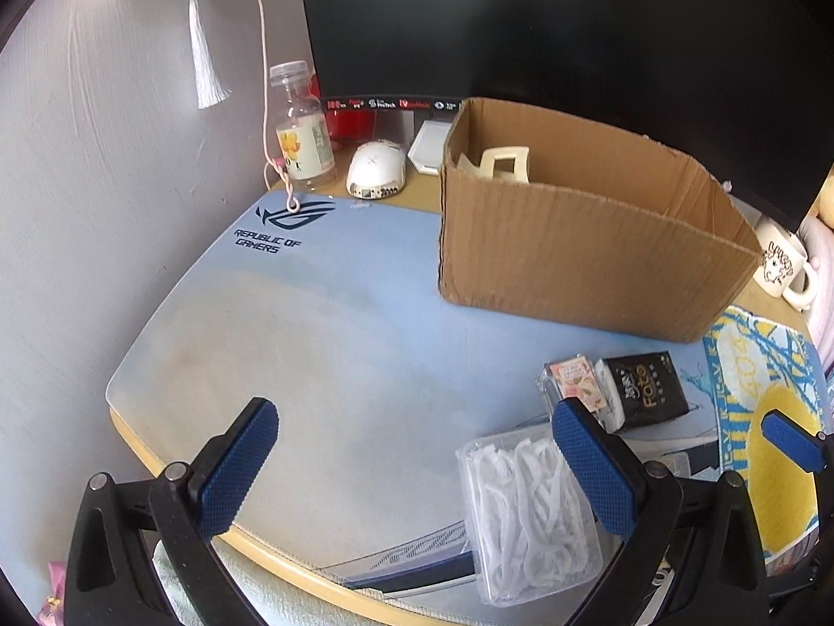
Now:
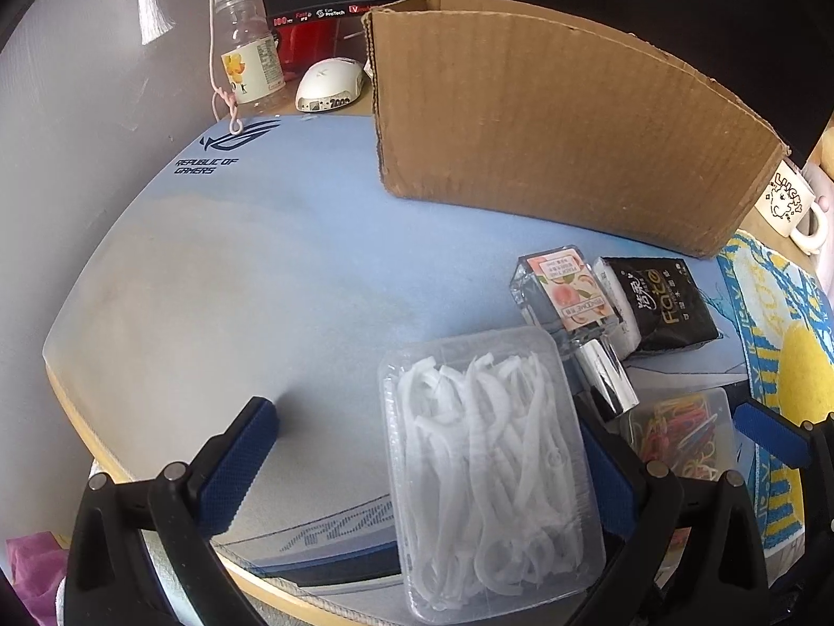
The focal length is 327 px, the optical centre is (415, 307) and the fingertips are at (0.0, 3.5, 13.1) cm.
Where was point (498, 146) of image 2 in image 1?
[533, 277]
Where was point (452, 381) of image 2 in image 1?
[506, 459]
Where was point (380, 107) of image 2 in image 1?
[445, 239]
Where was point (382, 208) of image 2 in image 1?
[439, 312]
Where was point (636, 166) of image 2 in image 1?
[634, 289]
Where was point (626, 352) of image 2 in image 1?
[613, 430]
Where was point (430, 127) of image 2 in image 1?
[483, 261]
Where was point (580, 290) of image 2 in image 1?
[584, 389]
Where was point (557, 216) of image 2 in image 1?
[572, 321]
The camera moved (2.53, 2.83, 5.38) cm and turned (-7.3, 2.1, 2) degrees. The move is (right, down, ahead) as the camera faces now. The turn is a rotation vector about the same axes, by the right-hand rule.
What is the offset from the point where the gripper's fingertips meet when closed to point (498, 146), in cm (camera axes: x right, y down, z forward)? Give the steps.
Same point in image 1: (533, 277)
Lens distortion: too large to triangulate
Estimated depth ≈ 13.1 cm
Right of the camera ≈ 3.7 cm
Down from the camera ≈ -7.2 cm
From the fingertips = (right, down, depth) − fingertips = (3.7, -7.2, 13.1) − (0.0, 3.5, 13.1) = (3.7, -10.7, 0.0) cm
Would the fingertips close on that exact spot? no
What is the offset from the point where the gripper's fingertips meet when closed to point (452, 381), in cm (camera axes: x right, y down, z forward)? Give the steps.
Same point in image 1: (506, 459)
Lens distortion: too large to triangulate
Estimated depth ≈ 9.2 cm
Right of the camera = (x − centre x) × depth / focal length = (452 − 415) × 9.2 / 327 = 1.0 cm
Down from the camera = (y − centre y) × depth / focal length = (381 − 307) × 9.2 / 327 = 2.1 cm
From the fingertips = (right, down, depth) − fingertips = (1.0, 2.1, 9.2) − (0.0, 3.5, 13.1) = (1.0, -1.4, -3.9) cm
Would the fingertips close on that exact spot? no
